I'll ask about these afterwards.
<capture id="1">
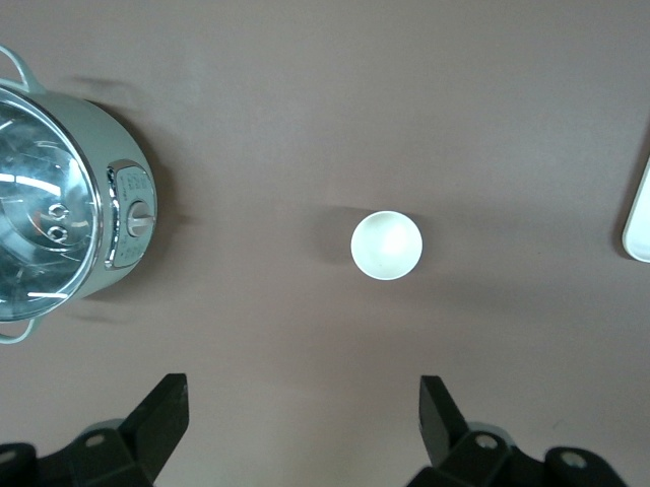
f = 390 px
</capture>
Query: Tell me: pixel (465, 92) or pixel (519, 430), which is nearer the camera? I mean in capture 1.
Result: Weighing pixel (465, 92) against pixel (519, 430) for camera distance, the nearer is pixel (465, 92).
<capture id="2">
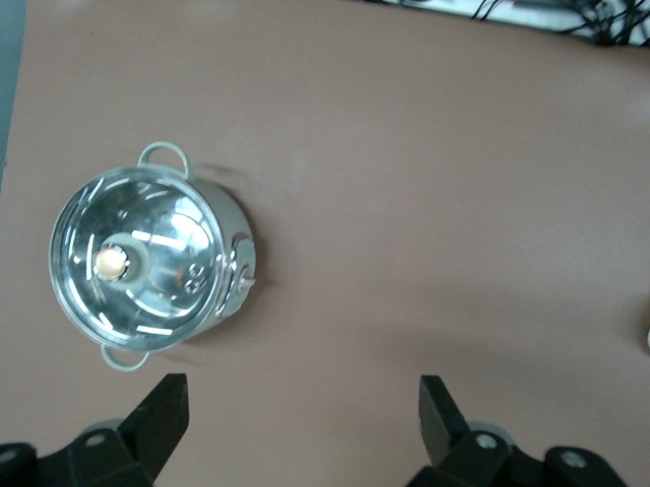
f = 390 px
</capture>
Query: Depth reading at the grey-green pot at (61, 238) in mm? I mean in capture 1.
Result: The camera's distance to the grey-green pot at (61, 238) comes out to 455 millimeters.
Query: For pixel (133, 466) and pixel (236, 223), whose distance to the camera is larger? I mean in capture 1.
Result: Comparing pixel (236, 223) and pixel (133, 466), the more distant object is pixel (236, 223).
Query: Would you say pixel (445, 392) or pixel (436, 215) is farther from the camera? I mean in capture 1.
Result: Of pixel (445, 392) and pixel (436, 215), the one with the larger depth is pixel (436, 215).
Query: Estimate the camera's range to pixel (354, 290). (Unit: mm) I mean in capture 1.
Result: By my estimate, pixel (354, 290) is 531 millimeters from the camera.
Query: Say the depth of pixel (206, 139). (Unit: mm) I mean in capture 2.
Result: The camera depth at pixel (206, 139) is 633 millimeters.
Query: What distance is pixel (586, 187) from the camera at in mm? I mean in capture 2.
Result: Pixel (586, 187) appears at a camera distance of 574 millimeters.
